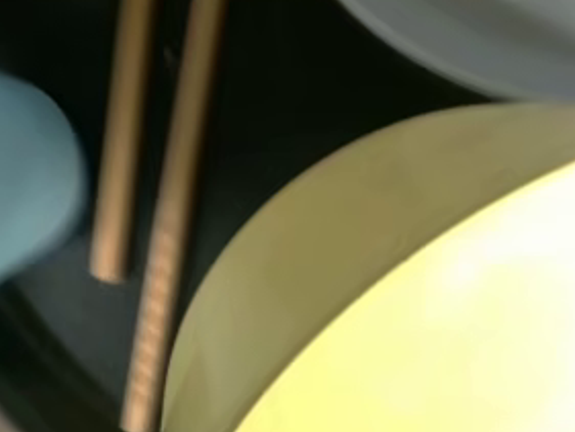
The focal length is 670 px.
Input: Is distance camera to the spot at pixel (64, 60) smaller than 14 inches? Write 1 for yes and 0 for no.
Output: 1
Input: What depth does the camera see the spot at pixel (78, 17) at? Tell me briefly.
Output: The depth of the spot at pixel (78, 17) is 8.1 inches.
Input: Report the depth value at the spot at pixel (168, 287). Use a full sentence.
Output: The spot at pixel (168, 287) appears at a camera distance of 8.1 inches.
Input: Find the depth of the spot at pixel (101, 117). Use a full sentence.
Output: The z-distance from the camera to the spot at pixel (101, 117) is 8.2 inches.
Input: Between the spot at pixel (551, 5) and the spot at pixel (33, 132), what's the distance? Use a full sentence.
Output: The vector from the spot at pixel (551, 5) to the spot at pixel (33, 132) has a length of 5.4 inches.
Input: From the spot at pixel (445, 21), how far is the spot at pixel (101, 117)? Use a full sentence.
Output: The estimated distance from the spot at pixel (101, 117) to the spot at pixel (445, 21) is 4.1 inches.
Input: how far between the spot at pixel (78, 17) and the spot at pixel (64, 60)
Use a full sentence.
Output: The Euclidean distance from the spot at pixel (78, 17) to the spot at pixel (64, 60) measures 0.6 inches.
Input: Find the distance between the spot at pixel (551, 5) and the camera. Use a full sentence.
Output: From the viewpoint of this photo, the spot at pixel (551, 5) is 6.8 inches away.
